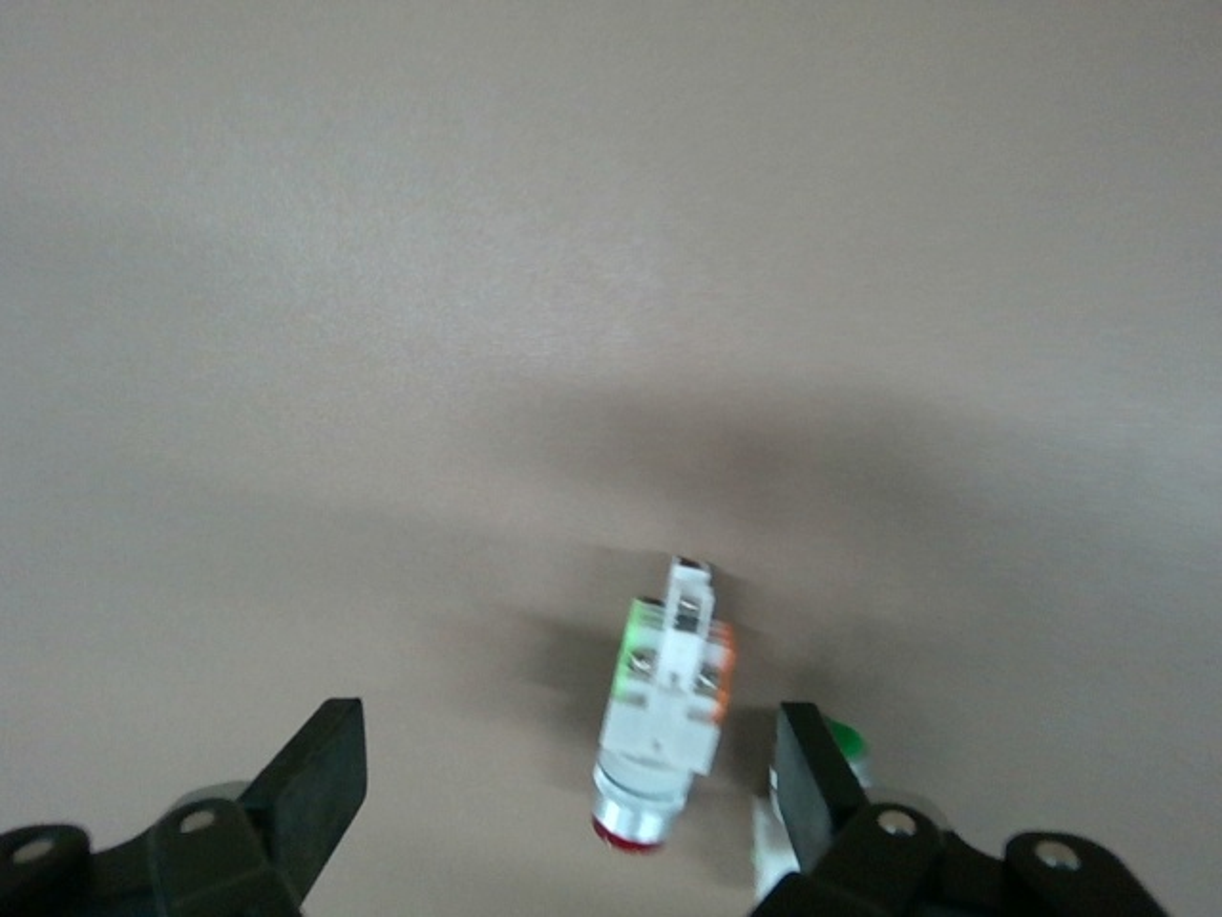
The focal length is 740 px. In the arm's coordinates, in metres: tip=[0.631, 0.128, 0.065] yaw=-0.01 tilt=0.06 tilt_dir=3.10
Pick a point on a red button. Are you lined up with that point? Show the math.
Red button: at (665, 719)
Spot straight below the gripper: (599, 642)
Gap right in the image ≈ 0.020 m
Gap up in the image ≈ -0.010 m
Image right, in the arm's axes = (cos(yaw), sin(yaw)) = (cos(-0.01), sin(-0.01)) = (1.000, -0.010)
Image up, in the arm's axes = (-sin(yaw), cos(yaw)) = (0.010, 1.000)
Move = gap right × image right + gap up × image up = 0.020 × (1.000, -0.010) + (-0.010) × (0.010, 1.000) = (0.020, -0.010) m
Target = tip + move = (0.631, 0.128) + (0.020, -0.010) = (0.651, 0.118) m
Length of the move = √(0.020² + (-0.010)²) = 0.022 m
Lined up (within 0.02 m)? 0.022 ≥ 0.02, so no
